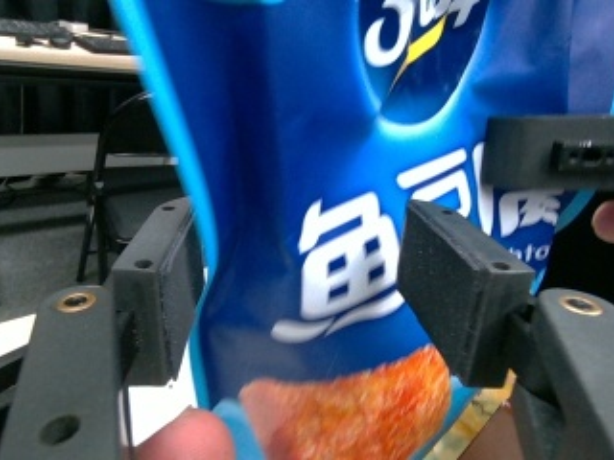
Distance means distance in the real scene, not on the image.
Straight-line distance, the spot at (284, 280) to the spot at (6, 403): 0.07 m.
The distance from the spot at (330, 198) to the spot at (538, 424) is 0.07 m.
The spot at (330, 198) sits 0.12 m from the camera.
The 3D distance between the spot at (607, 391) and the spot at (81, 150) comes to 1.70 m.
